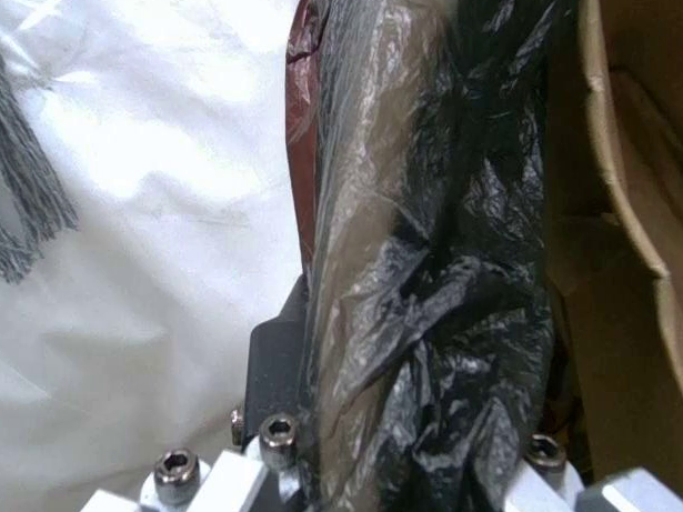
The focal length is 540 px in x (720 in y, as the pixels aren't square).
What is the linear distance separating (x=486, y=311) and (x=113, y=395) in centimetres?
27.6

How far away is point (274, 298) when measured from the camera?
0.323m

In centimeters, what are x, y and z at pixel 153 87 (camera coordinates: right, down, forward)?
(-9.3, -6.3, 26.1)

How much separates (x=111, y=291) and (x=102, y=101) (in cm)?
7.7

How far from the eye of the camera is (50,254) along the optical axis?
0.260 m

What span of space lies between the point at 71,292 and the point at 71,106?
7.4cm

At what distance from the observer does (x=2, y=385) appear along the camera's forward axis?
0.895ft

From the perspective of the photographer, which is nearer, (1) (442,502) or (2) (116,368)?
(1) (442,502)

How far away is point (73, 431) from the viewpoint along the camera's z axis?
0.311m

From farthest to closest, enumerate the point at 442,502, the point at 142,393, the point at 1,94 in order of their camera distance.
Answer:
the point at 142,393 → the point at 1,94 → the point at 442,502

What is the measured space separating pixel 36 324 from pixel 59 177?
0.208 ft

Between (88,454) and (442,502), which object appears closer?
(442,502)

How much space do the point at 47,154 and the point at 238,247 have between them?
0.105 metres

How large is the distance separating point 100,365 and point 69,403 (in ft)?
0.087

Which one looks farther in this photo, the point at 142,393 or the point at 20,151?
the point at 142,393

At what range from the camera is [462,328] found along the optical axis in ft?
0.313

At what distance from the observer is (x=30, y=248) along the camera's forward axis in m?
0.255

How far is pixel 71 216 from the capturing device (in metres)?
0.257

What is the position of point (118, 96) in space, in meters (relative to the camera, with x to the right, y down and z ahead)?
(-0.109, -0.059, 0.255)

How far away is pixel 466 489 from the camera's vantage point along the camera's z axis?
89mm

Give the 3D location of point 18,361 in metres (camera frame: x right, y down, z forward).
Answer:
(-0.173, 0.042, 0.272)

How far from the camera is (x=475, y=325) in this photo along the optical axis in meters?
0.097

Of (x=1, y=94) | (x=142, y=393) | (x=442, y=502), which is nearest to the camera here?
(x=442, y=502)
